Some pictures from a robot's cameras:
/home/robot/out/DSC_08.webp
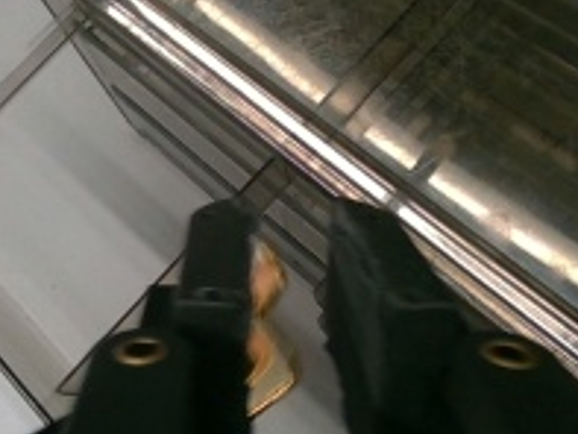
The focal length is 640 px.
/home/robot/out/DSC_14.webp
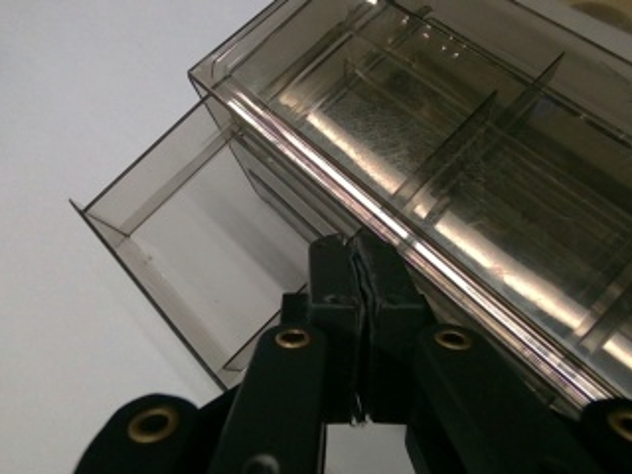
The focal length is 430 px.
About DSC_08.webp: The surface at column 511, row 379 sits 2.6in from the camera.
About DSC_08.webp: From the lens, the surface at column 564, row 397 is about 2.5in away.
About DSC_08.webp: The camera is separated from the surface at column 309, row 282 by 8.1in.
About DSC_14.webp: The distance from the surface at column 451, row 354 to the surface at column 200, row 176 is 8.6in.
